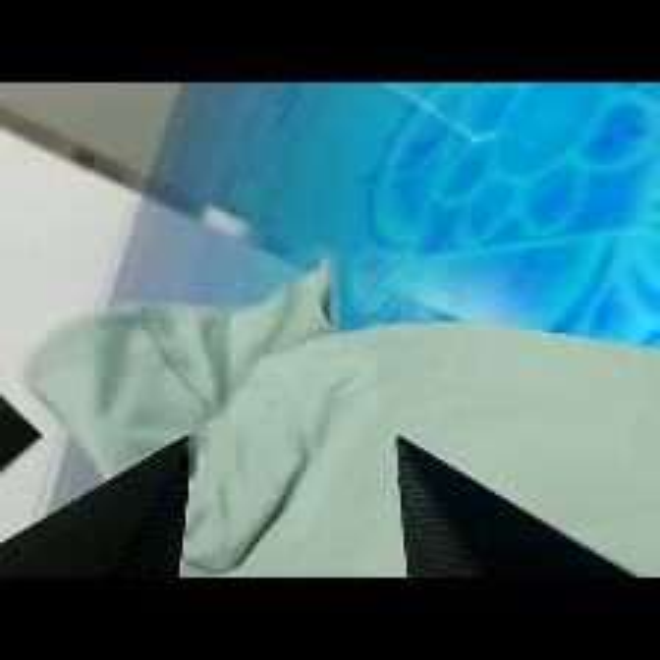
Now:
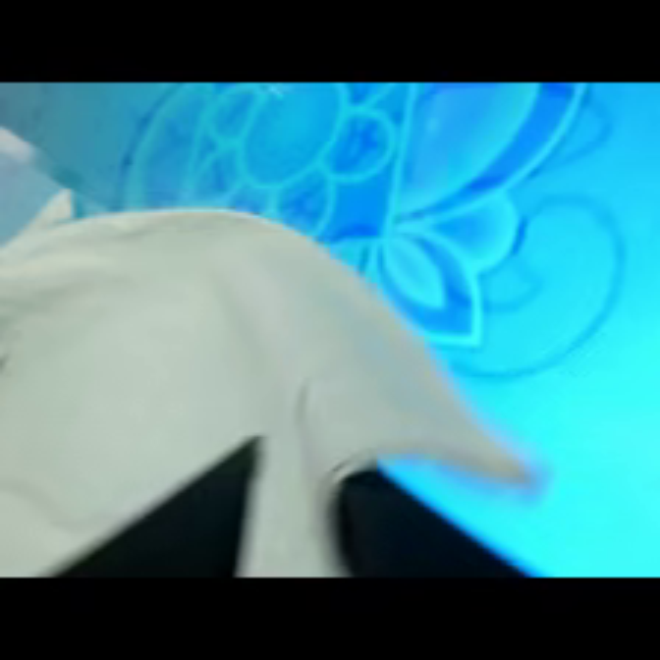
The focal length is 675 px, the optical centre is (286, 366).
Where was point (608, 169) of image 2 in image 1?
out of view
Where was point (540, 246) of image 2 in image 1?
out of view
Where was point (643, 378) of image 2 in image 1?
out of view
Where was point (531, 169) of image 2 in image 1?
out of view
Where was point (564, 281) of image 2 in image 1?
out of view
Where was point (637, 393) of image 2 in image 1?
out of view
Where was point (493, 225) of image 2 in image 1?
out of view
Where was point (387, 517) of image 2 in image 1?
on the gripper
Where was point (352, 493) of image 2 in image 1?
on the gripper
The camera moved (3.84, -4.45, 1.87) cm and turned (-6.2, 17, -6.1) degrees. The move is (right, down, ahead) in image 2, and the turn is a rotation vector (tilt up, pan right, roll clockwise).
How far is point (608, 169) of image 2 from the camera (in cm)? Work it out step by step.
In image 1: out of view, so can't triangulate
Depth ≈ 30.7 cm
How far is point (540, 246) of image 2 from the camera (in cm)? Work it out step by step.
In image 1: out of view, so can't triangulate
Depth ≈ 31.6 cm
